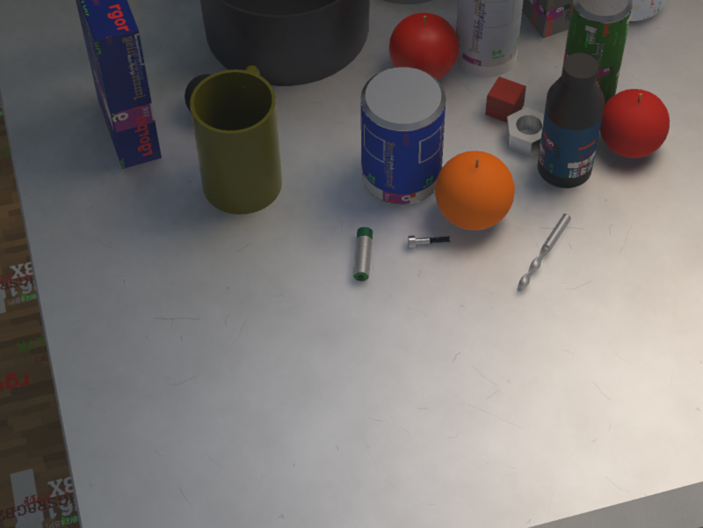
Can you estimate how far the cube near x=504, y=99 is from the spot at x=692, y=376?
1: 1.1 ft
2: 0.5 ft
3: 0.1 ft
4: 0.2 ft

1: 1.1 ft

Where along the depth axis is the mug near x=242, y=154, counting from the camera?
1: 7.3 ft
2: 4.2 ft

2: 4.2 ft

what depth is the bottle near x=571, y=123 at
1: 4.2 ft
2: 2.5 ft

1: 4.2 ft

